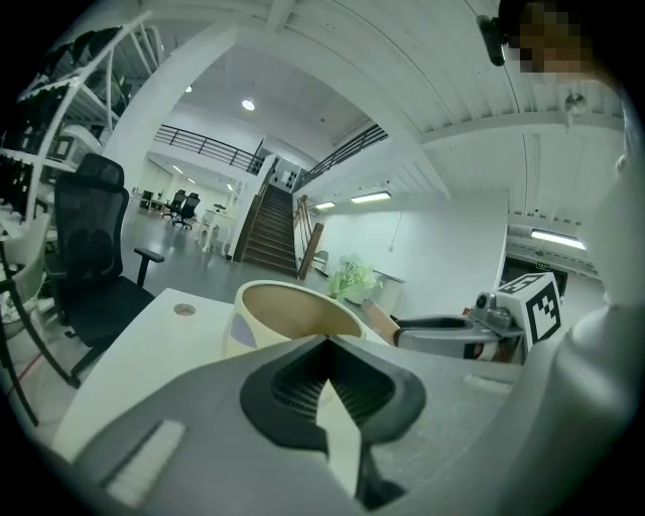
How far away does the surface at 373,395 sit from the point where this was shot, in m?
Around 0.058 m.
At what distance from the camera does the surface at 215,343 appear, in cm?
That's 25.8 cm.
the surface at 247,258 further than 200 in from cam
no
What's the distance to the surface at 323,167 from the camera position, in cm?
About 392.4 cm from the camera.
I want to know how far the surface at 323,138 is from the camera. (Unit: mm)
4502 mm, roughly.
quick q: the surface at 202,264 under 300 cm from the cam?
yes
